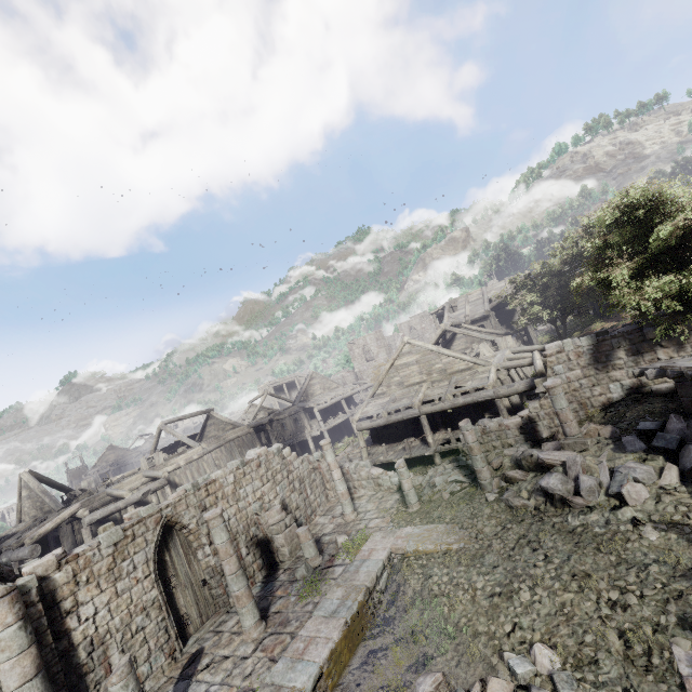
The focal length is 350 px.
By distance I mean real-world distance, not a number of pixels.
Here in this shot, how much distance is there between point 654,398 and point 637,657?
31.7ft

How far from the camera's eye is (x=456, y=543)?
450 inches

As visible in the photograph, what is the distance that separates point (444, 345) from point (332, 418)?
46.1 feet

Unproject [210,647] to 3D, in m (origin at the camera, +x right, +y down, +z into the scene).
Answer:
(-4.34, 9.63, 11.07)

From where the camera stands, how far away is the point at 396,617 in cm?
975

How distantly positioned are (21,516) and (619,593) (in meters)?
33.6

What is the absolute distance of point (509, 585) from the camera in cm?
899

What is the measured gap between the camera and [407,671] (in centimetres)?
809

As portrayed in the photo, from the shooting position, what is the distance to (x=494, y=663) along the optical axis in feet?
24.3

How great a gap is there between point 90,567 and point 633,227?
22.8 metres

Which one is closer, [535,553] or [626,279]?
[535,553]

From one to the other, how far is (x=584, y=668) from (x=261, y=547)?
39.5ft

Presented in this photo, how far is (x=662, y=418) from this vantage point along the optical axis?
37.9 feet

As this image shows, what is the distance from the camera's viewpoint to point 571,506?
10.2 metres

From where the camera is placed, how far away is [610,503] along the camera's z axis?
9.46m

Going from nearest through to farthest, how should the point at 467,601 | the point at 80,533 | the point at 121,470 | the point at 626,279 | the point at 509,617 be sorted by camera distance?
1. the point at 509,617
2. the point at 467,601
3. the point at 626,279
4. the point at 80,533
5. the point at 121,470

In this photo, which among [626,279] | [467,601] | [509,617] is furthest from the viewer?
[626,279]

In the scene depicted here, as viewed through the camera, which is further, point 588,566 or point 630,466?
point 630,466

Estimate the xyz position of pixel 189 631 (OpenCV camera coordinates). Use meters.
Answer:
(-5.36, 9.80, 11.86)

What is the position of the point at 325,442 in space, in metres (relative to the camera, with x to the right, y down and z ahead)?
(-0.99, 4.77, 17.06)

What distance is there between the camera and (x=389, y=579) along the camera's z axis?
37.8 feet

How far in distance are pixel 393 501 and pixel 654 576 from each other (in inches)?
442

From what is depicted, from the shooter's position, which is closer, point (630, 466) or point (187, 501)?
point (630, 466)
